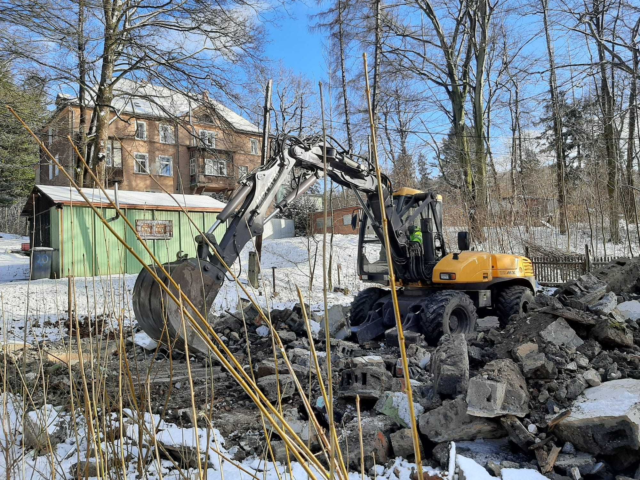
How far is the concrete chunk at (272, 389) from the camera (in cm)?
439.1
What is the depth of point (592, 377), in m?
3.887
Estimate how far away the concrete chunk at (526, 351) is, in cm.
461.7
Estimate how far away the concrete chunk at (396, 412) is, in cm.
372.7
